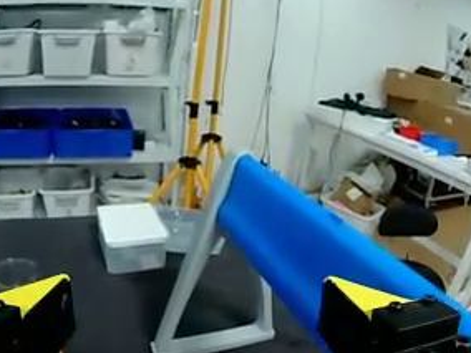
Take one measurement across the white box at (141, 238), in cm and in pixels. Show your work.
Physical span ≈ 10.7 cm
Opposite edges: (100, 238), (166, 238)
Span in pixels = 166 - 100 = 66 px
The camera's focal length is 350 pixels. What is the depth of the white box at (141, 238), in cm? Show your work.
Depth = focal length × physical span / span in pixels = 350 × 10.7 / 66 = 56.7 cm
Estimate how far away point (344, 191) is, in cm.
219.8
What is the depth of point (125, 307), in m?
0.47
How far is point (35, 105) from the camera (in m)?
2.12
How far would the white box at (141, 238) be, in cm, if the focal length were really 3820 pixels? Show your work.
Depth = focal length × physical span / span in pixels = 3820 × 10.7 / 66 = 619.3 cm
